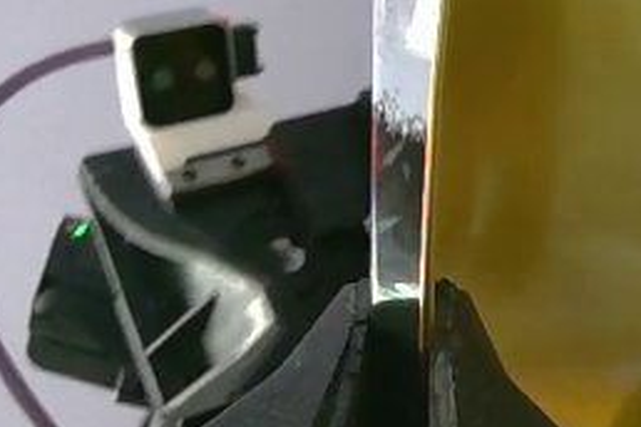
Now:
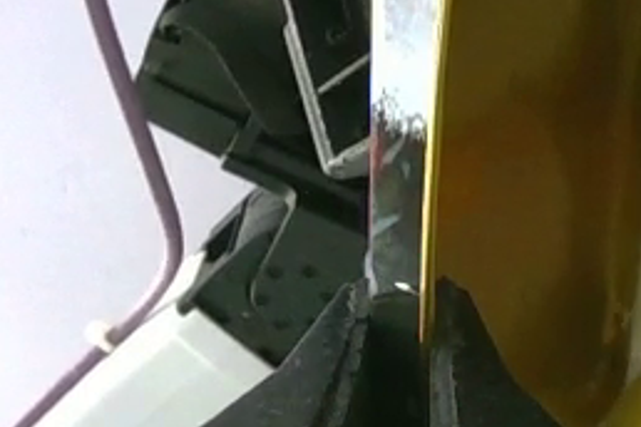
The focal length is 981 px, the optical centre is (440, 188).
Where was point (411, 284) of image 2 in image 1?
moved
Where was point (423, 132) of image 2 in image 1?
moved
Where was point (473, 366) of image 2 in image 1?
on the gripper
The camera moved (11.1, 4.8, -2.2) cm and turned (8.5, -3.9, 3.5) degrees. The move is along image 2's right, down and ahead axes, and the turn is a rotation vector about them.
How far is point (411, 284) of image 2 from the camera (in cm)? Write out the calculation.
In image 1: it moved, so can't triangulate
Estimated depth ≈ 12.7 cm
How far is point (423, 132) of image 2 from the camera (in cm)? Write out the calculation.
In image 1: it moved, so can't triangulate
Estimated depth ≈ 12.4 cm
